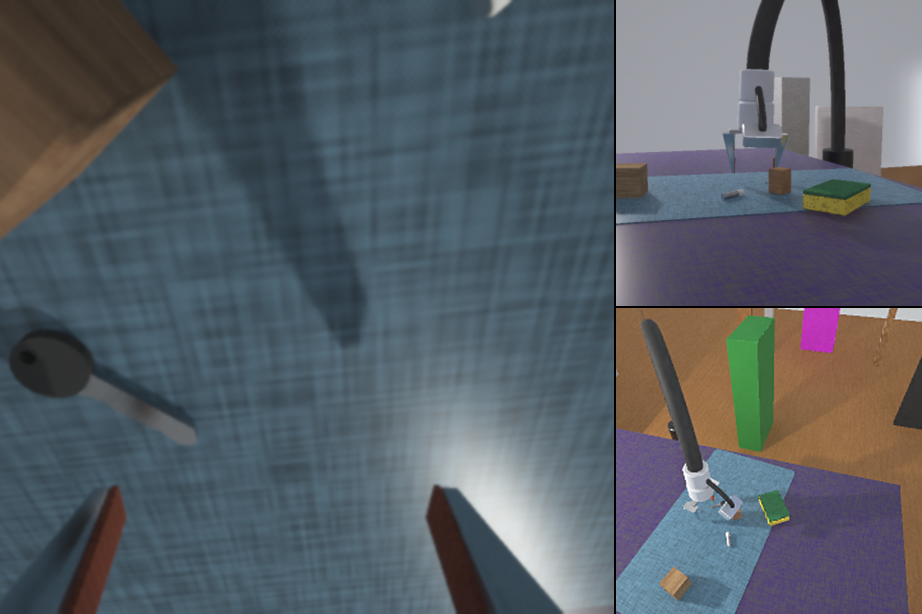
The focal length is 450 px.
Going straight from the key at (x=77, y=374) to point (x=47, y=569) covers 4 centimeters.
The distance between the camera and point (x=331, y=290) comes out to 10 centimeters.
The actual distance between point (x=16, y=466) and point (x=527, y=39) is close to 15 centimeters.
Between point (x=395, y=477) and the key at (x=77, y=374), the lens is nearest to the key at (x=77, y=374).
Looking through the camera, point (x=341, y=381) is about 12 centimeters away.
Between point (x=16, y=466) and point (x=47, y=569), the one more in the foreground is point (x=47, y=569).
The depth at point (x=527, y=39) is 8 centimeters.
